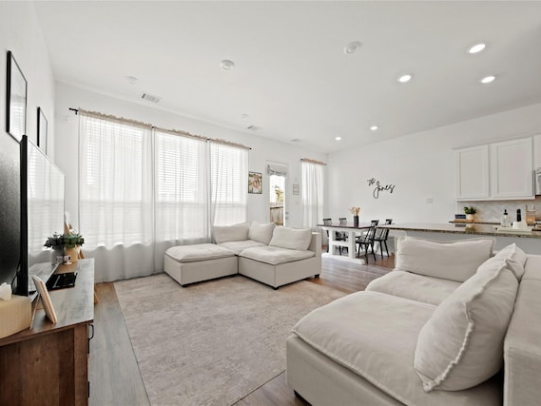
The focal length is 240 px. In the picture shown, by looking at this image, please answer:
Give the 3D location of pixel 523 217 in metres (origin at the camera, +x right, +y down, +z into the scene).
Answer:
(5.04, 0.29, 4.91)

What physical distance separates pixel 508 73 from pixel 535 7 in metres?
1.43

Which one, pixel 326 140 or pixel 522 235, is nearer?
pixel 522 235

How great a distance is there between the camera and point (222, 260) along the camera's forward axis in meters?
3.88

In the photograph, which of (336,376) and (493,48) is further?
(493,48)

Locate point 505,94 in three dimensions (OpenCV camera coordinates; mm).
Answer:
(3857, -1780, 4035)

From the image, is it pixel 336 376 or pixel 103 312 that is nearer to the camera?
pixel 336 376

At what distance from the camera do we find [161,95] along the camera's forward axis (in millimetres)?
3827

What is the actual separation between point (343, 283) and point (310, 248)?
751 millimetres

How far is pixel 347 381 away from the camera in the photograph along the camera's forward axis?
3.73 feet

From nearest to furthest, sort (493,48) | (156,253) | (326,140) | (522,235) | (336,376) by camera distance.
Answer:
(336,376) < (522,235) < (493,48) < (156,253) < (326,140)

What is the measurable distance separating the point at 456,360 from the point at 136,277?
4.28 metres

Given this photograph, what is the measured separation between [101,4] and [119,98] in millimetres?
2058

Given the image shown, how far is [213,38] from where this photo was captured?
8.35ft

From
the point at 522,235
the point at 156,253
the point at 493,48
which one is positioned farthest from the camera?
the point at 156,253

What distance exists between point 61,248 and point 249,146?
423cm

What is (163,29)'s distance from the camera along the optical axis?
2418 millimetres

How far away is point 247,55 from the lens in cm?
285

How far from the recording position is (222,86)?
3558 mm

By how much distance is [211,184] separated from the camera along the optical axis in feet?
16.2

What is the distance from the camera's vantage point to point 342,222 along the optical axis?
5.78 meters

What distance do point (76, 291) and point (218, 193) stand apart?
11.6ft

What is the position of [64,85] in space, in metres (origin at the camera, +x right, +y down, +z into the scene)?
(-3.06, -1.74, 3.45)
